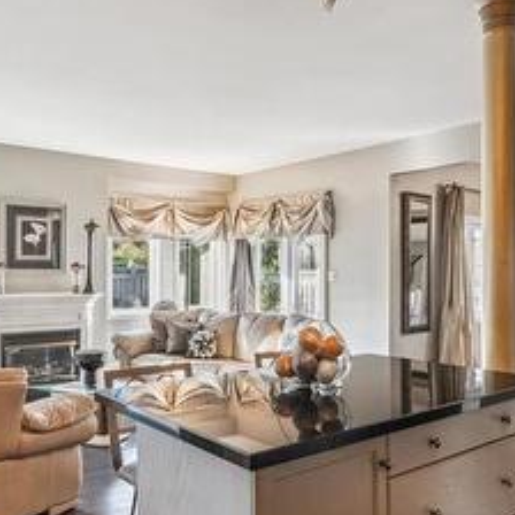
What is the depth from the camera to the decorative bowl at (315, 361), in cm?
193.4
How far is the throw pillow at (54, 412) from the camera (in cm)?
299.7
